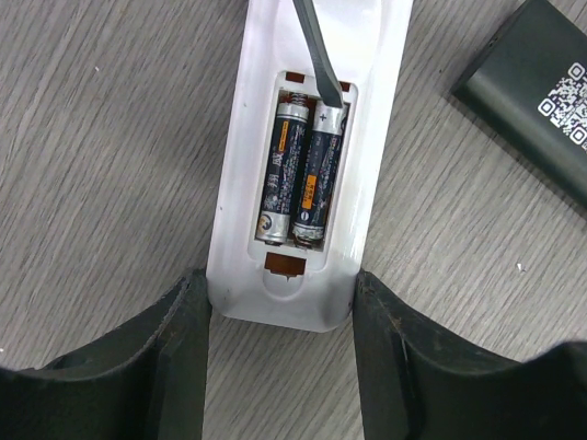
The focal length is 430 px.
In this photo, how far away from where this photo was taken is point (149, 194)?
14.9 centimetres

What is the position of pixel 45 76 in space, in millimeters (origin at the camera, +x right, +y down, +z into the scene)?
(-83, -48, 144)

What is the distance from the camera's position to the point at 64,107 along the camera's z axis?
14.5cm

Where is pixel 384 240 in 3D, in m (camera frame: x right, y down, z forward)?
(0.032, 0.007, 0.152)

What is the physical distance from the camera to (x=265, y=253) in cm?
13.3

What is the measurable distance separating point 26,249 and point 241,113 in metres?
0.091

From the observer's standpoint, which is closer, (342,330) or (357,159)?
(357,159)

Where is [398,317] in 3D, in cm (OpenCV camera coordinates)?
(2.4, 2.3, 9.8)

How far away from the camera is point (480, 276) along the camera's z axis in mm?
154

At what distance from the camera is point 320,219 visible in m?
0.132

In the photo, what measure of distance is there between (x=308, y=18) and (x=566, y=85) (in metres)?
0.084

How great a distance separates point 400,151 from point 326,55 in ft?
0.152

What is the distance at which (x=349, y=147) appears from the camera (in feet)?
0.423

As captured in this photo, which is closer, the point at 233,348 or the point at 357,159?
the point at 357,159

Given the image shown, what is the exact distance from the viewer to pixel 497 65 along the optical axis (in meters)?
0.132

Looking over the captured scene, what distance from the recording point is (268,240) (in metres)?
0.133

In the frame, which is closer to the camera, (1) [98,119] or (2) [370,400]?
(2) [370,400]

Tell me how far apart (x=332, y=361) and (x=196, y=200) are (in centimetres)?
7.6

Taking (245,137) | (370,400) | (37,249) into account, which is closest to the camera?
(370,400)

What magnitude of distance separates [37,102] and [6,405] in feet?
0.435

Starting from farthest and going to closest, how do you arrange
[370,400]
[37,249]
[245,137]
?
1. [37,249]
2. [245,137]
3. [370,400]

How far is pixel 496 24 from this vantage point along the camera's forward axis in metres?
0.145

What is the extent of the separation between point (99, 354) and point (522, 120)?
133 mm
